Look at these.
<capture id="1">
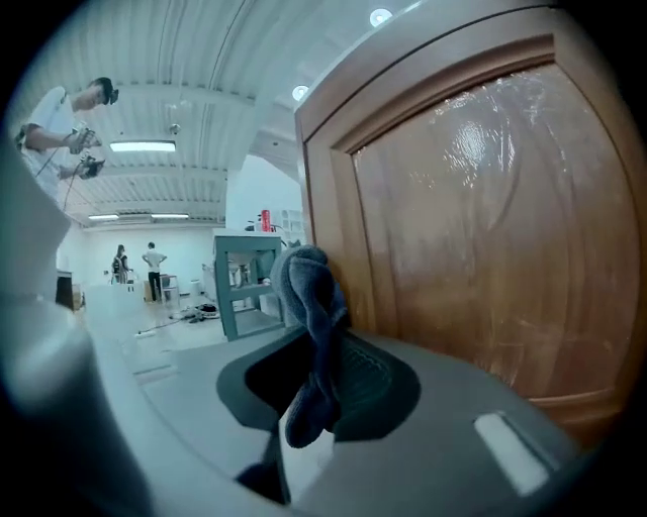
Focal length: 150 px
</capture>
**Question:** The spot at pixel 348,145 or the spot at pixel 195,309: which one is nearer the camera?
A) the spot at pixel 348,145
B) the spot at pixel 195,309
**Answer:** A) the spot at pixel 348,145

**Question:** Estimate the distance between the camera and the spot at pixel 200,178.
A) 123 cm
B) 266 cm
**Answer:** B) 266 cm

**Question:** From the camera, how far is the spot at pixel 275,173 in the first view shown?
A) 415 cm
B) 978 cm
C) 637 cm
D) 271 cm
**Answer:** A) 415 cm

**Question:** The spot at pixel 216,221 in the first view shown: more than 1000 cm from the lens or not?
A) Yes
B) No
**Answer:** B) No

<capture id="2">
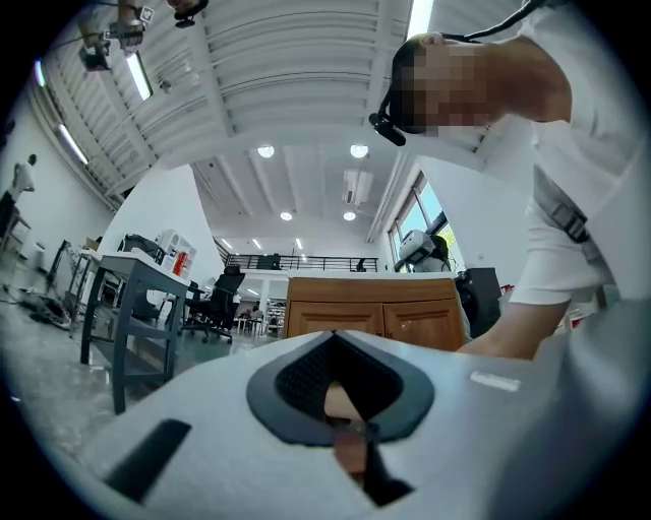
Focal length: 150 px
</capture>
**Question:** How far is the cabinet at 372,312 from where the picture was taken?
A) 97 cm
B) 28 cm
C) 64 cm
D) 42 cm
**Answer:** D) 42 cm

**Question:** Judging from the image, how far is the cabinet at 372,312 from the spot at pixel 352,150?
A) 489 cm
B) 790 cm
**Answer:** A) 489 cm

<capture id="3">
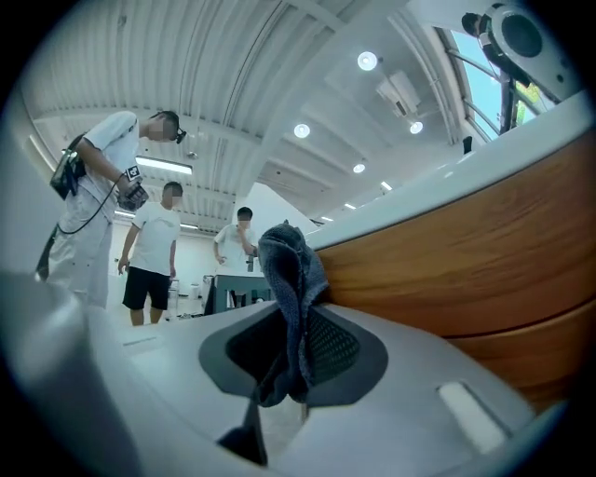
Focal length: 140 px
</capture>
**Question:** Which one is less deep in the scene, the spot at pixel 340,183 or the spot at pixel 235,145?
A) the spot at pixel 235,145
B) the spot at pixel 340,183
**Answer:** A) the spot at pixel 235,145

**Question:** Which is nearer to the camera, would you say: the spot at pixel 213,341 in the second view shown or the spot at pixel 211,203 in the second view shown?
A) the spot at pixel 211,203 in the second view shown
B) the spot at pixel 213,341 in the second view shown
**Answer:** B) the spot at pixel 213,341 in the second view shown

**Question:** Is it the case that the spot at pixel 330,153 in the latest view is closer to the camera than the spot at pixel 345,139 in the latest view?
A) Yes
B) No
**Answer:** B) No

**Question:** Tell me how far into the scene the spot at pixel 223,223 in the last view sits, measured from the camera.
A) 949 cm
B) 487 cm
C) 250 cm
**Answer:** B) 487 cm

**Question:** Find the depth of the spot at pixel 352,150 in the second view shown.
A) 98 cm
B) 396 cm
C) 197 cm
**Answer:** B) 396 cm

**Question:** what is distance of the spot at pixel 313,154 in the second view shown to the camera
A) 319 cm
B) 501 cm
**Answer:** B) 501 cm

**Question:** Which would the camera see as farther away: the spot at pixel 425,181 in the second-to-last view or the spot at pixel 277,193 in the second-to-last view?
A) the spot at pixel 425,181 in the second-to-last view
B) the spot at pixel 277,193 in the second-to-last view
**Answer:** B) the spot at pixel 277,193 in the second-to-last view

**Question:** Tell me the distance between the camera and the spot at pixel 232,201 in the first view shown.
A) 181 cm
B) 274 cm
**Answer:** B) 274 cm

